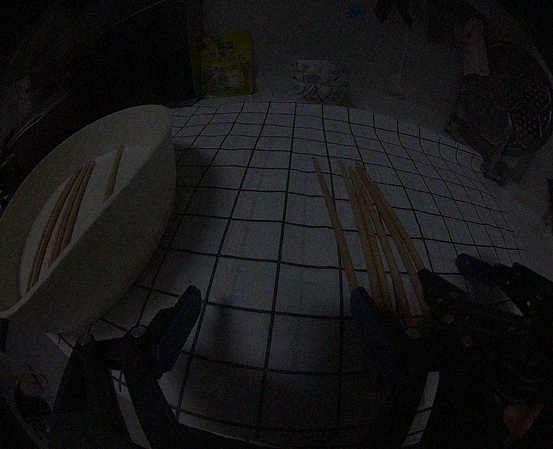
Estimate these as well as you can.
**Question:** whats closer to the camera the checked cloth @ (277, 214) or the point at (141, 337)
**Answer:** point at (141, 337)

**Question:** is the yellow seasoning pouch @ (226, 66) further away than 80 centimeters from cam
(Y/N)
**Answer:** N

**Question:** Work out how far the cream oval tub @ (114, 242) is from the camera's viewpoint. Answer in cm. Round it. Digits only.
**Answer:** 10

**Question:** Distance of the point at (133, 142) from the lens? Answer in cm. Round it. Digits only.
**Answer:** 23

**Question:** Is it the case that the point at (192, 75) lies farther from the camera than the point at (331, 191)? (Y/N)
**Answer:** Y

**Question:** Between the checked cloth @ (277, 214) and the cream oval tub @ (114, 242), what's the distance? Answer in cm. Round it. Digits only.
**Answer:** 13

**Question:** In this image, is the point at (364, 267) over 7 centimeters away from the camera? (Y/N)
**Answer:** Y

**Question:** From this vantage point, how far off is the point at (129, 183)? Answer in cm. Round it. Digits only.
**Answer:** 9

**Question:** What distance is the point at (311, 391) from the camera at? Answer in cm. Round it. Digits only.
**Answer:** 10

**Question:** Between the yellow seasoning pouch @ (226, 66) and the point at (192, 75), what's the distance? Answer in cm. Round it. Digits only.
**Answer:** 8

